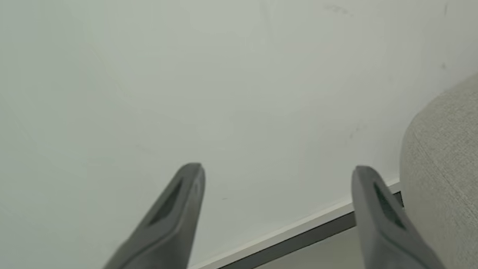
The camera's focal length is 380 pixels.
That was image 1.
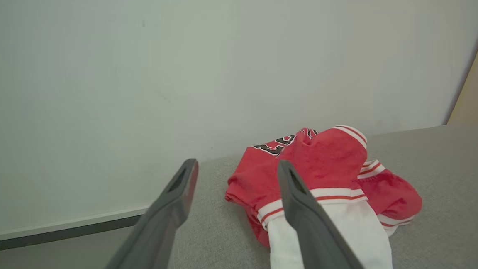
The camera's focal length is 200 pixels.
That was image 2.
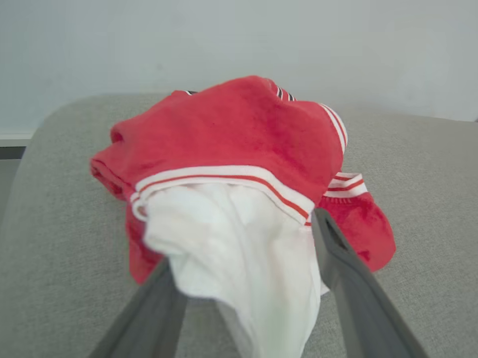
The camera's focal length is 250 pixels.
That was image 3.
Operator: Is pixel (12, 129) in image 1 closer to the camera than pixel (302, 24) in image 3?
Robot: no
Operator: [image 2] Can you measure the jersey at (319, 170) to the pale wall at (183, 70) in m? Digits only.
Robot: 0.425
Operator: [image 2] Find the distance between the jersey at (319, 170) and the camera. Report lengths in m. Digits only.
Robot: 0.206
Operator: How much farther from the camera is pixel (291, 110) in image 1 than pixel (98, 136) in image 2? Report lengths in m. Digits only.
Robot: 0.138
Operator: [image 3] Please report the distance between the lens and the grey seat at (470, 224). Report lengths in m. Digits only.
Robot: 0.257
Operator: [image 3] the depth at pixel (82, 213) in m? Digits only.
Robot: 0.201
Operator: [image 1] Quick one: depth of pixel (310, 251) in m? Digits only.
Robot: 0.768
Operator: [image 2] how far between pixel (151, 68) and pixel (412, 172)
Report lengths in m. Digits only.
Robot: 0.559
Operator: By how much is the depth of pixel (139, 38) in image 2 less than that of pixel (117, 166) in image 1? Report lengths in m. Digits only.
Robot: 0.262
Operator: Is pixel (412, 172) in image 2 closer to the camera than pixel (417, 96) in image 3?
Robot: yes
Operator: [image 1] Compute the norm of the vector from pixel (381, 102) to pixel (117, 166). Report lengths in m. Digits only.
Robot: 0.484
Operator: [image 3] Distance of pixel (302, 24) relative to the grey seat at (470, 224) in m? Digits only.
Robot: 0.442
